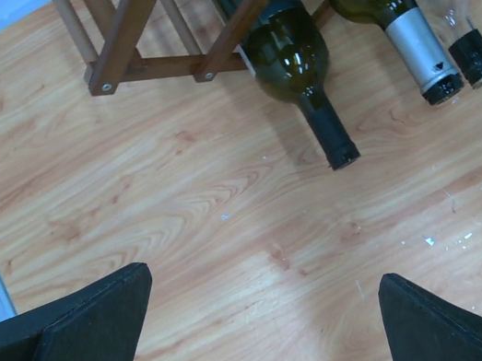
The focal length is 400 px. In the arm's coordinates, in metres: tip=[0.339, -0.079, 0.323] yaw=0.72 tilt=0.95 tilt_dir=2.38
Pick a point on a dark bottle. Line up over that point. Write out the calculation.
Dark bottle: pixel (481, 64)
Going straight down, the gripper lands at: (297, 262)
Gap right in the image ≈ 0.167 m
Gap up in the image ≈ 0.182 m
Image right, in the arm's axes = (cos(yaw), sin(yaw)) = (cos(0.72), sin(0.72)) = (0.752, 0.659)
Image up, in the arm's axes = (-sin(yaw), cos(yaw)) = (-0.659, 0.752)
Move = gap right × image right + gap up × image up = 0.167 × (0.752, 0.659) + 0.182 × (-0.659, 0.752) = (0.006, 0.247) m
New position = tip + move = (0.339, -0.079) + (0.006, 0.247) = (0.345, 0.168) m
Distance to move = √(0.006² + 0.247²) = 0.247 m
Lined up before moving (within 0.02 m)? 0.247 ≥ 0.02, so no
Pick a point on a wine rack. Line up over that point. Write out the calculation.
Wine rack: pixel (115, 64)
Going straight down, the gripper lands at: (297, 262)
Gap right in the image ≈ -0.131 m
Gap up in the image ≈ 0.148 m
Image right, in the arm's axes = (cos(yaw), sin(yaw)) = (cos(0.72), sin(0.72)) = (0.752, 0.659)
Image up, in the arm's axes = (-sin(yaw), cos(yaw)) = (-0.659, 0.752)
Move = gap right × image right + gap up × image up = -0.131 × (0.752, 0.659) + 0.148 × (-0.659, 0.752) = (-0.196, 0.025) m
New position = tip + move = (0.339, -0.079) + (-0.196, 0.025) = (0.143, -0.054) m
Distance to move = √((-0.196)² + 0.025²) = 0.198 m
Lined up before moving (within 0.02 m)? 0.198 ≥ 0.02, so no
